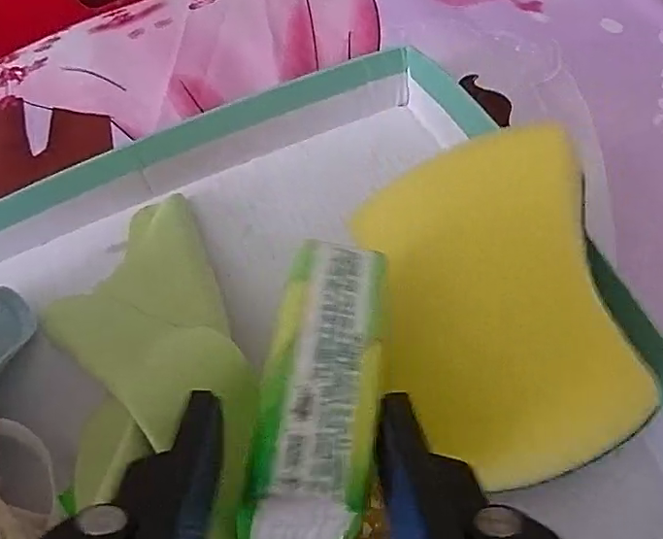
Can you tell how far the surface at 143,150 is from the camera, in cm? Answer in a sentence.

The surface at 143,150 is at a depth of 22.8 centimeters.

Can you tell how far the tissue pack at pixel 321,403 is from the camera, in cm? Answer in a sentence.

The tissue pack at pixel 321,403 is at a depth of 11.2 centimeters.

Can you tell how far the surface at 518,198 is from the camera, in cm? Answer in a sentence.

The surface at 518,198 is at a depth of 15.6 centimeters.

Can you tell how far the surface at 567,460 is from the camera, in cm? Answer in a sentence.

The surface at 567,460 is at a depth of 13.5 centimeters.

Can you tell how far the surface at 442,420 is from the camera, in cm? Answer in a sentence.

The surface at 442,420 is at a depth of 14.2 centimeters.

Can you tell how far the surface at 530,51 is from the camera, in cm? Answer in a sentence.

The surface at 530,51 is at a depth of 27.5 centimeters.

